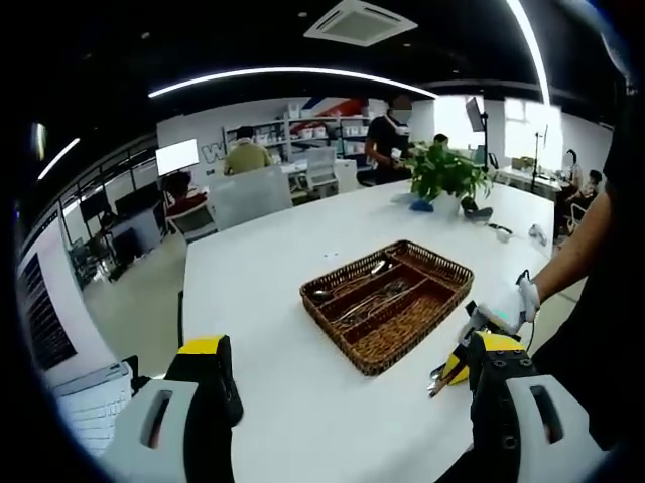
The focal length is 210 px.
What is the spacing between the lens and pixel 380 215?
94.4 cm

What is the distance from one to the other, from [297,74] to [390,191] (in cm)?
450.9

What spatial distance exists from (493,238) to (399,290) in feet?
1.649

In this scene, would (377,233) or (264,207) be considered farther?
(264,207)

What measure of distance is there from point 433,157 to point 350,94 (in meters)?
5.465

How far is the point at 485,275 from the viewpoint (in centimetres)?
50.7

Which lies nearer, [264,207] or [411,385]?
[411,385]

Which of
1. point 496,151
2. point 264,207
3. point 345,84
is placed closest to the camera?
point 264,207

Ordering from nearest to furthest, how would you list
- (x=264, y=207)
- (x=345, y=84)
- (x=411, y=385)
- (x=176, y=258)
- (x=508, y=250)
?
(x=411, y=385) < (x=508, y=250) < (x=264, y=207) < (x=176, y=258) < (x=345, y=84)

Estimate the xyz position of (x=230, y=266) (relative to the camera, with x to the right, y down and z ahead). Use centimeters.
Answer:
(-38.9, 6.2, 65.8)

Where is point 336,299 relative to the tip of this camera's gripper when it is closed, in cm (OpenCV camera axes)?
(-1.3, 5.5, 31.0)

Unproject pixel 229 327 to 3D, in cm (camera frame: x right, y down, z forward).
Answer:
(-26.3, 18.3, 41.6)

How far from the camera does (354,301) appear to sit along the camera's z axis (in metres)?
0.464

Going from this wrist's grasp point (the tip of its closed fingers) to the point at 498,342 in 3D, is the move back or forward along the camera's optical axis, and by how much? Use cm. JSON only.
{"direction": "back", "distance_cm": 4.5}

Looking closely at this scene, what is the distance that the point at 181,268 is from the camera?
2224 mm

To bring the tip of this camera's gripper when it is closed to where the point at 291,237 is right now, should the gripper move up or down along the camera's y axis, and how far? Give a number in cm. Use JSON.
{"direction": "up", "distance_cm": 9.0}

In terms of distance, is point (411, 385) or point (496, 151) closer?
point (411, 385)

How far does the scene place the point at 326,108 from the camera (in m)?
4.751

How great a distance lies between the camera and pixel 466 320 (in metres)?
0.385

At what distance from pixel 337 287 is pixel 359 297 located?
72 mm

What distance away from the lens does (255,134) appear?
4324 mm

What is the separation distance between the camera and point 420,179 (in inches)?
32.80

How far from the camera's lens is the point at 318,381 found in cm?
30.6

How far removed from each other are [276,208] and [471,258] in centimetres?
99.4

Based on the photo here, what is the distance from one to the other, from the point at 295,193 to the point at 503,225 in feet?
9.068

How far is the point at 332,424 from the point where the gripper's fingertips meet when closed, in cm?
23.8

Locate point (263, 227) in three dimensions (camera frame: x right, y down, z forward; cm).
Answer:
(-37.0, -9.4, 93.3)
